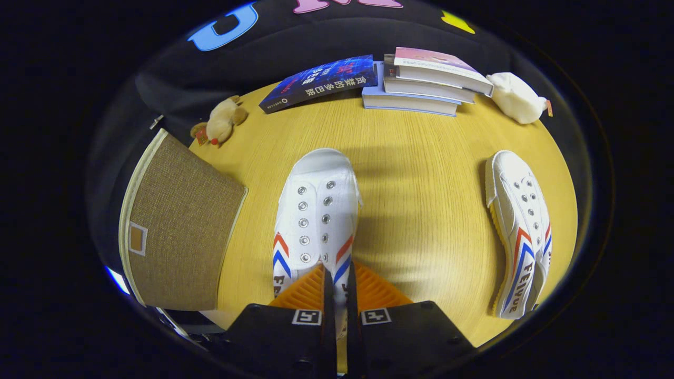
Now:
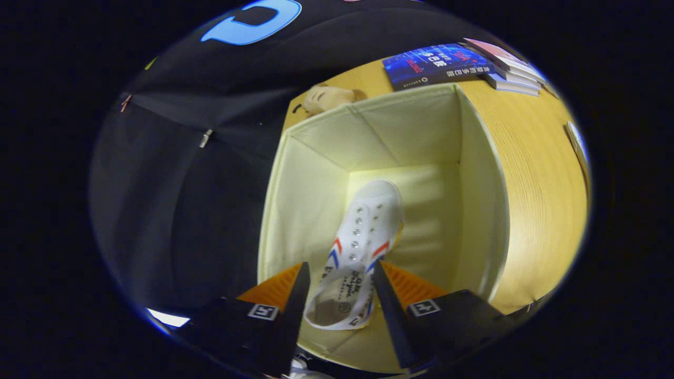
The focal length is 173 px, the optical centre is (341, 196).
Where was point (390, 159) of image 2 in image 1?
hidden
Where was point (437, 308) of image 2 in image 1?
on the gripper
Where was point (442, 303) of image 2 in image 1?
on the gripper
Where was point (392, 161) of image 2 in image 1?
hidden
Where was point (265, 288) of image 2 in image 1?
on the gripper
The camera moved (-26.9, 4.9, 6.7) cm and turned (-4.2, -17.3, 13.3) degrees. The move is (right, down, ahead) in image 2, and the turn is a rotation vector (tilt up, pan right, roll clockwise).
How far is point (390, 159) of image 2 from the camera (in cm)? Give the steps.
Same point in image 1: hidden, so can't triangulate
Depth ~ 24.6 cm
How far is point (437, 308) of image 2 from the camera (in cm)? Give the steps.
Same point in image 1: it moves with the camera, so can't triangulate
Depth ~ 5.5 cm
